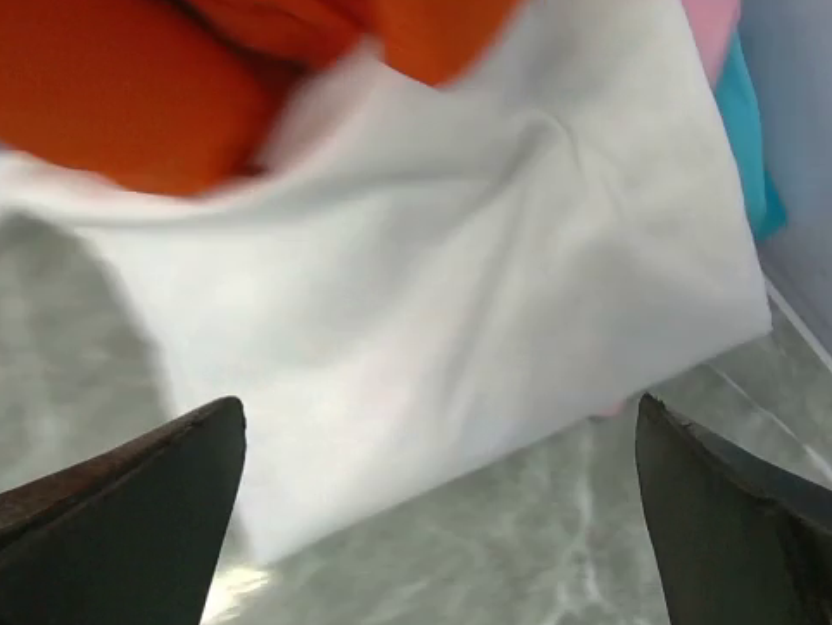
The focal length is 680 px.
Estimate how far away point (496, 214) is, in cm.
27.9
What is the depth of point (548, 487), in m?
0.363
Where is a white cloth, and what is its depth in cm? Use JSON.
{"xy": [456, 268], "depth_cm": 28.1}
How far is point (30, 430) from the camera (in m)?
0.358
